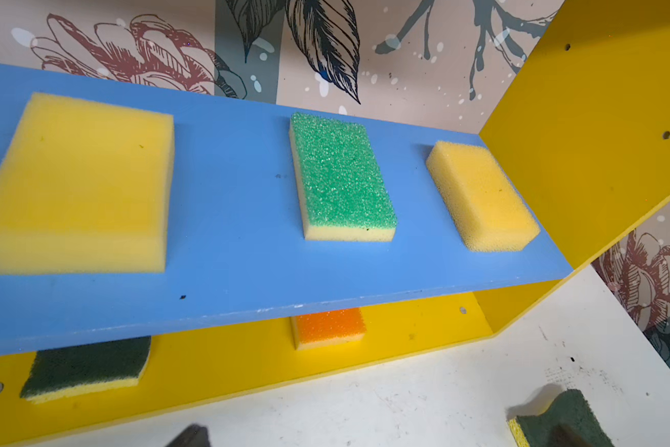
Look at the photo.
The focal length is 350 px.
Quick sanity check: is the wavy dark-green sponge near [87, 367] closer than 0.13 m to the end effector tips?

No

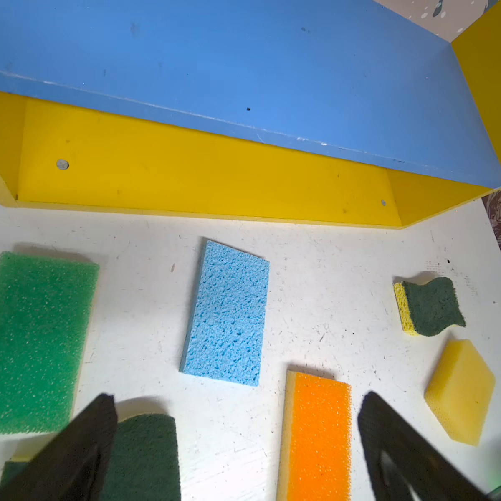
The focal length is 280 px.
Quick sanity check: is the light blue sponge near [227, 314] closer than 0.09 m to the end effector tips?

No

